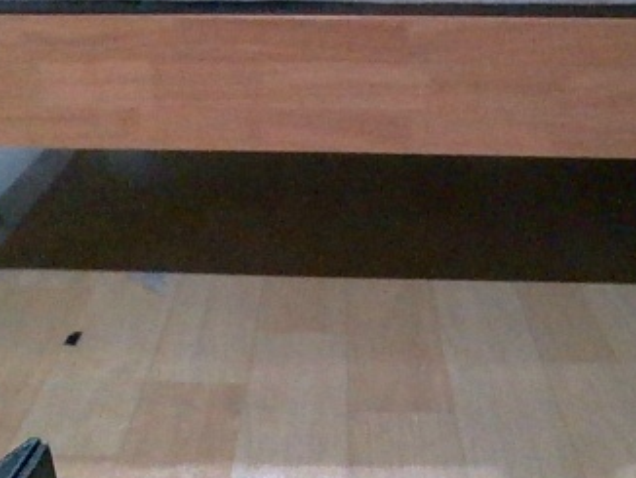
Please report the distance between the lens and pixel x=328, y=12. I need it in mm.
953 mm
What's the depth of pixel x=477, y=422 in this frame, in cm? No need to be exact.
90 cm
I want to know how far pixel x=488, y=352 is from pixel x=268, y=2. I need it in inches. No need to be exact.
21 in
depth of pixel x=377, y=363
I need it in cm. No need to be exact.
100 cm
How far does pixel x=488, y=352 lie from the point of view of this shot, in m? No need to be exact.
1.02 m
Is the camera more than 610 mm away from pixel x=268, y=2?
yes
